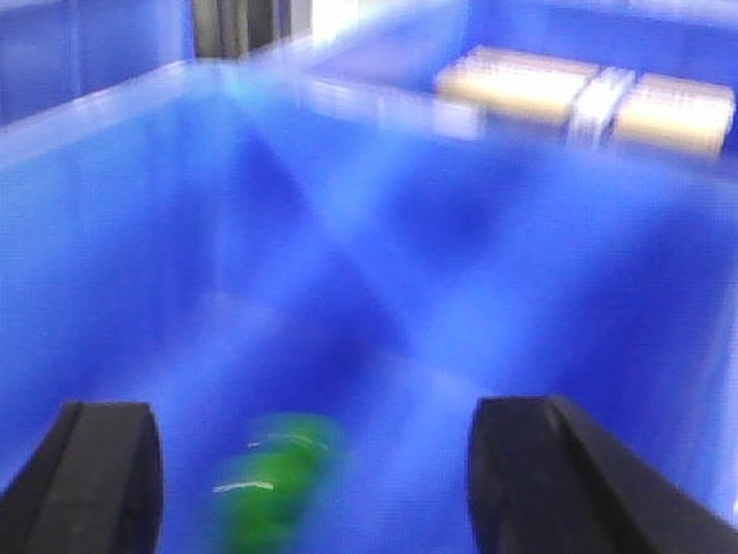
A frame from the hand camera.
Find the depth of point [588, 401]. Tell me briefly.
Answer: Point [588, 401] sits 479 mm from the camera.
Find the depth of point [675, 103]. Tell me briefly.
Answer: Point [675, 103] sits 736 mm from the camera.
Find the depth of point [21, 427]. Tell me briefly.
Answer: Point [21, 427] sits 395 mm from the camera.
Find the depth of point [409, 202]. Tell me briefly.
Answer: Point [409, 202] sits 442 mm from the camera.
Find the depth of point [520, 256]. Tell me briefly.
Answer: Point [520, 256] sits 422 mm from the camera.
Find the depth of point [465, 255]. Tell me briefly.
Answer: Point [465, 255] sits 434 mm from the camera.
